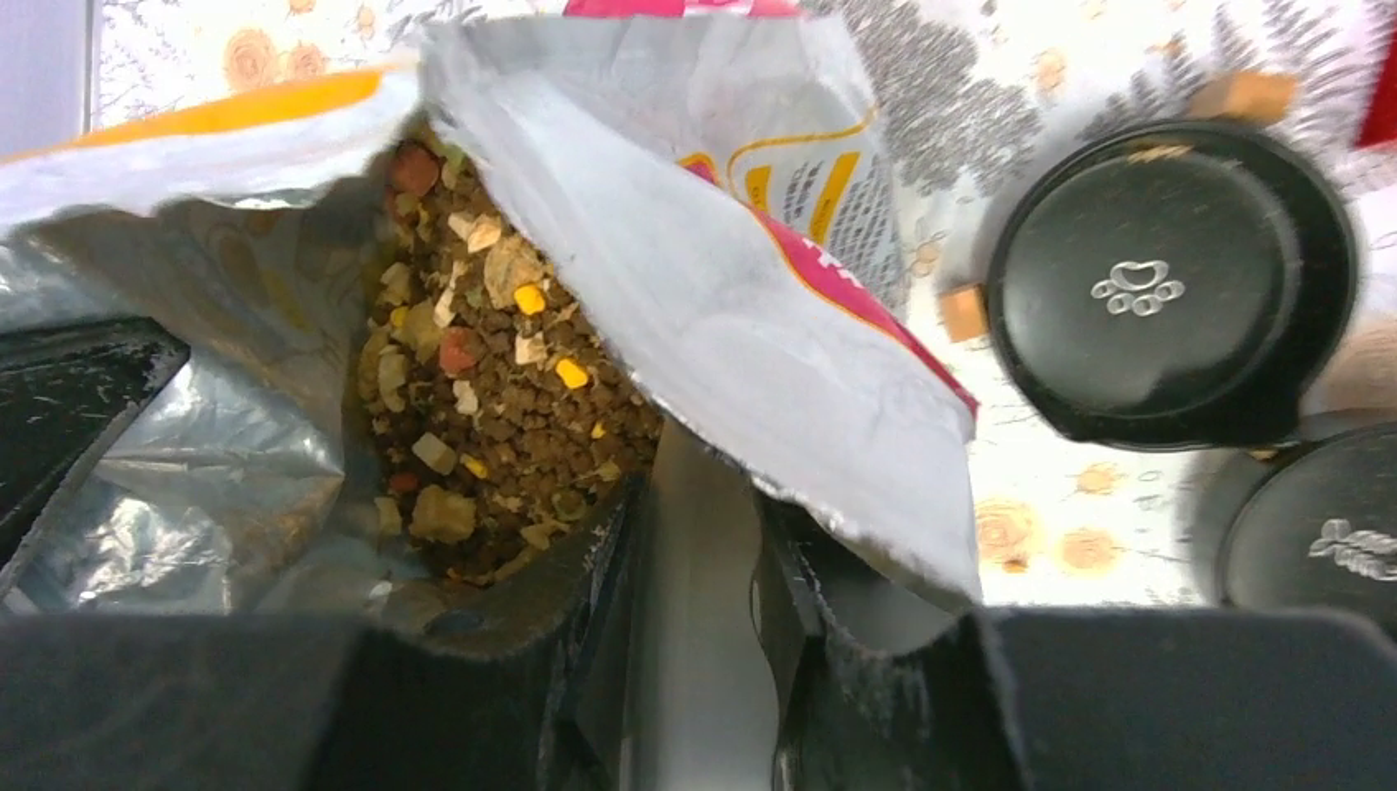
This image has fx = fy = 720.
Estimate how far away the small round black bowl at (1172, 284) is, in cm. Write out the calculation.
Real size ≈ 12.6 cm
Edge pixels: (1172, 122), (1172, 449)
Size in pixels = 449 - 122 = 327 px
Depth = focal length · real size / size in pixels = 720 · 12.6 / 327 = 27.7 cm
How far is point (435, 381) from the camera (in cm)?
25.7
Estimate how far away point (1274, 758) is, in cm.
2.9
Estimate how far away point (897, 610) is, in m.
0.08
